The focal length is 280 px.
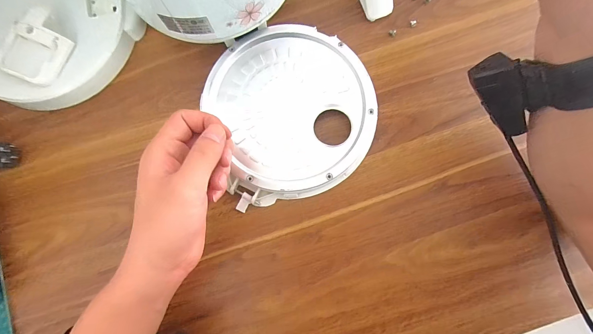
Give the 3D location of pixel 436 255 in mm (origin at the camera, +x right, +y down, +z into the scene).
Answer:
(149, 95, 296)

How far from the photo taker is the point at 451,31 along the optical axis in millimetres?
332

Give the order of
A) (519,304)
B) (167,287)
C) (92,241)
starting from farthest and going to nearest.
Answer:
(92,241) → (519,304) → (167,287)

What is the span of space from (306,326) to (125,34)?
1.276 feet

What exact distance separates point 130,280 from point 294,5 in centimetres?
32.9

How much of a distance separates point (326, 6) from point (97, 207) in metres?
0.362

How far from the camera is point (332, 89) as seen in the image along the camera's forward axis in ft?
1.033

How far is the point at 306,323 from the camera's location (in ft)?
0.955

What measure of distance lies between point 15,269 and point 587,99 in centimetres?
54.8

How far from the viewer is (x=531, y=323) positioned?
283mm

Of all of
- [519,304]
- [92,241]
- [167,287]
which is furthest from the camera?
[92,241]

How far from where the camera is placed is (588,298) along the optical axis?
278 mm

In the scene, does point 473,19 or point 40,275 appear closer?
point 40,275

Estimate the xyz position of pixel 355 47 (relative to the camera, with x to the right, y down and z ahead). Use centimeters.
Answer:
(7.2, -14.5, 33.5)

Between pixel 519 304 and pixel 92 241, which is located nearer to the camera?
pixel 519 304

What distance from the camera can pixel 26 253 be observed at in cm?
29.9

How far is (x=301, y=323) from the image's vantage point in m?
0.291

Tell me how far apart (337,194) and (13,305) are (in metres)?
0.371

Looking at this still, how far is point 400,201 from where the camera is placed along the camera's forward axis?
0.303m

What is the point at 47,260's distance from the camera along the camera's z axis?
0.301 meters

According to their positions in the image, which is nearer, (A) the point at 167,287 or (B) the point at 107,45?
(A) the point at 167,287

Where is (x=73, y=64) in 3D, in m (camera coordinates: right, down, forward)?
(-0.249, -0.114, 0.310)

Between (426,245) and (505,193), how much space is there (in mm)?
104
